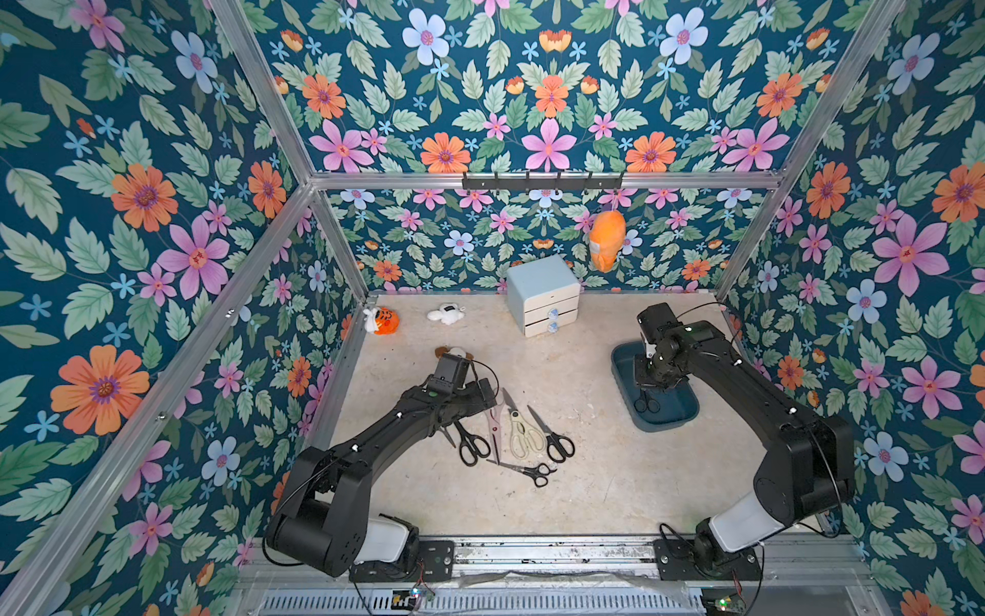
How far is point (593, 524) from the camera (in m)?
0.80
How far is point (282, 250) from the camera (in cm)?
88.9
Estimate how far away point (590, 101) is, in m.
0.82
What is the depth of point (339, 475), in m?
0.47
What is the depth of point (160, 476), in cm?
59.3
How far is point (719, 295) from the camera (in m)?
1.25
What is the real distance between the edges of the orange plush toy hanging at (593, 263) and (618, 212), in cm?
15.0
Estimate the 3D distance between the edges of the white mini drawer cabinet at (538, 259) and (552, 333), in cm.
21.9
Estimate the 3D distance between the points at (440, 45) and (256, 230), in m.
0.54
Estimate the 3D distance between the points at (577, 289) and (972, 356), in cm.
72.5
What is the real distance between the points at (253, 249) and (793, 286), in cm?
124.9
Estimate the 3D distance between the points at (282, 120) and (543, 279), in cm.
70.5
